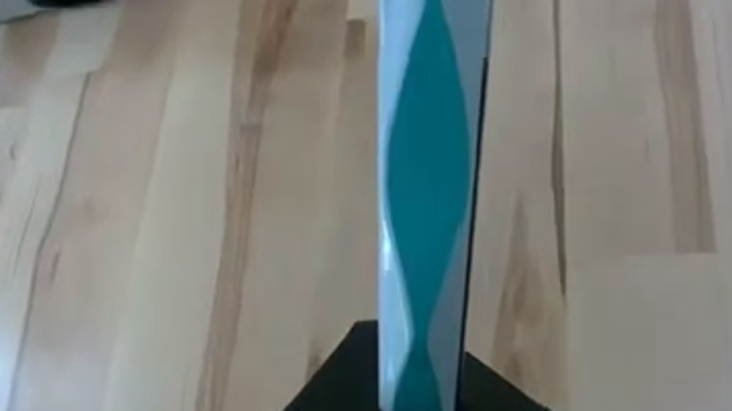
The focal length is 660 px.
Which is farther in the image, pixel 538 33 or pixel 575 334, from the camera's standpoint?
pixel 538 33

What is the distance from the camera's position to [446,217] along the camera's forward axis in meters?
0.069

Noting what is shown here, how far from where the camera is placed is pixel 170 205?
0.929 feet

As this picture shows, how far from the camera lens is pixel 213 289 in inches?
10.17

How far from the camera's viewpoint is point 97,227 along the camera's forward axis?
29.2 cm

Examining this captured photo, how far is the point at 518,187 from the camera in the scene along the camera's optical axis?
0.764 ft

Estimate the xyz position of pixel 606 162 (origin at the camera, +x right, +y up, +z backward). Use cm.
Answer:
(8.0, 1.4, -22.6)

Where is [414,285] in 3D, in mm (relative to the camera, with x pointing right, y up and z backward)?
(5, -8, -70)

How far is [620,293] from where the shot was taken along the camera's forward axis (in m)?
0.207

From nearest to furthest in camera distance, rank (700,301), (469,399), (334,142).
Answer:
(469,399), (700,301), (334,142)

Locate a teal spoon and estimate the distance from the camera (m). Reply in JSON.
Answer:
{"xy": [430, 168], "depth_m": 0.068}

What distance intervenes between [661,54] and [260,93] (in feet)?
0.519

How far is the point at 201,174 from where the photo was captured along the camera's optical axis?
0.284 metres

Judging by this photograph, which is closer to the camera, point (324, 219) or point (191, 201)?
point (324, 219)

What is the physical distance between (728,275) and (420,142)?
0.555ft

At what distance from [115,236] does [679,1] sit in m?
0.241

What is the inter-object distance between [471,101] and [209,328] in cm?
20.6

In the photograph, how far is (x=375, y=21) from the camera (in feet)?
0.933
